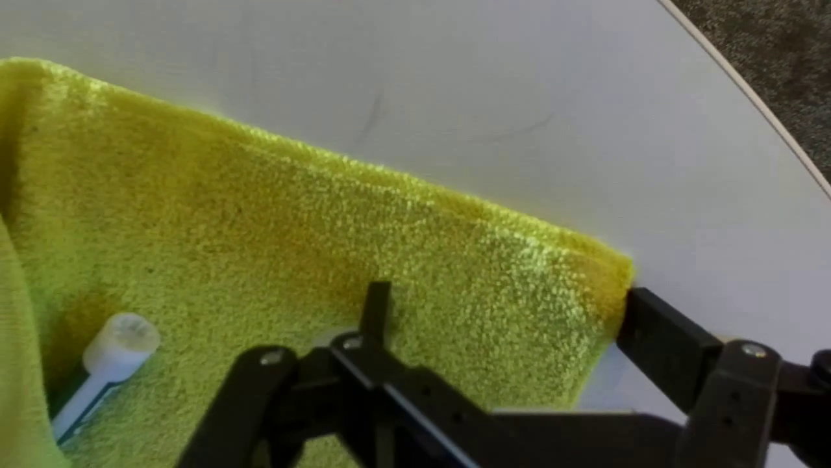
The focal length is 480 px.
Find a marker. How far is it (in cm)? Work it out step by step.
Position in the image: (119, 350)
Opposite edges: (52, 425), (145, 319)
Apparent span = sqrt((145 - 52)^2 + (425 - 319)^2) = 141 px
True span ≈ 5.1 cm
Distance = focal length * true span / apparent span = 480 * 5.1 / 141 = 17.4 cm
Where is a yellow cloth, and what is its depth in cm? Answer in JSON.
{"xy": [272, 247], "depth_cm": 16.5}
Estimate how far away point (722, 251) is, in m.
0.151
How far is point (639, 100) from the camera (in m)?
0.145
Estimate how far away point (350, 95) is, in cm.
15.5
